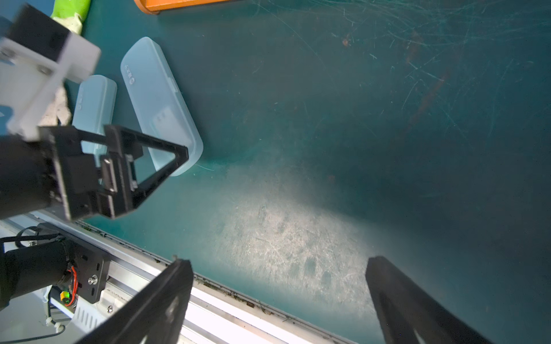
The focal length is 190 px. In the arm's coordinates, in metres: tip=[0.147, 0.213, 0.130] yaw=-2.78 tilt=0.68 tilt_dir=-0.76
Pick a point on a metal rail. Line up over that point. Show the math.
Metal rail: at (227, 294)
Going straight down, the gripper lands at: (317, 234)
Gap right in the image ≈ -0.110 m
Gap up in the image ≈ -0.074 m
Image right, in the arm's axes = (cos(yaw), sin(yaw)) = (cos(-2.78), sin(-2.78)) = (-0.935, -0.354)
Image up, in the arm's axes = (-sin(yaw), cos(yaw)) = (0.354, -0.935)
Move = gap right * image right + gap up * image up = -0.110 * (-0.935, -0.354) + (-0.074) * (0.354, -0.935) = (0.077, 0.108) m
New position = tip + move = (0.147, 0.213) + (0.077, 0.108) = (0.224, 0.321) m
Distance to move = sqrt(0.077^2 + 0.108^2) = 0.133 m
Lined up before moving (within 0.02 m)? 0.133 >= 0.02, so no
